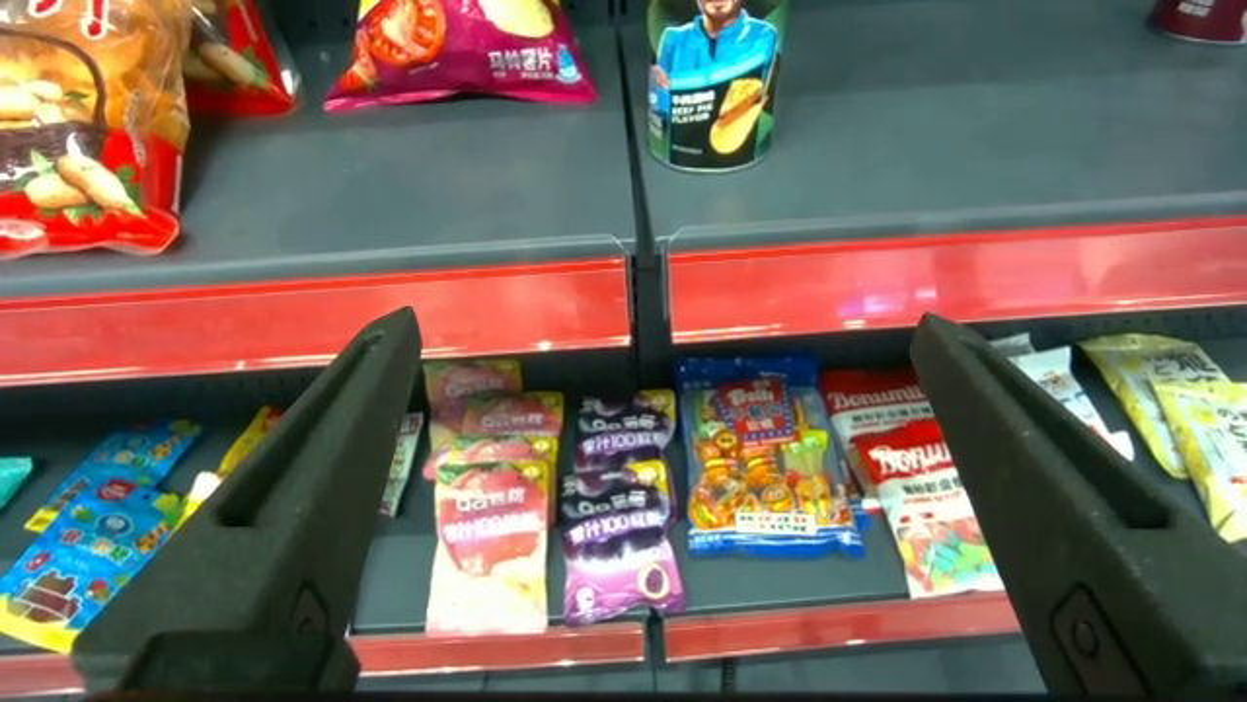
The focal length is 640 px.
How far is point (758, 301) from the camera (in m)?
0.281
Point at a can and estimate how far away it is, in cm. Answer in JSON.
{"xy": [716, 38], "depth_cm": 27.8}
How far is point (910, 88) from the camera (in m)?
0.375
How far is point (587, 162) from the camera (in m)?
0.335
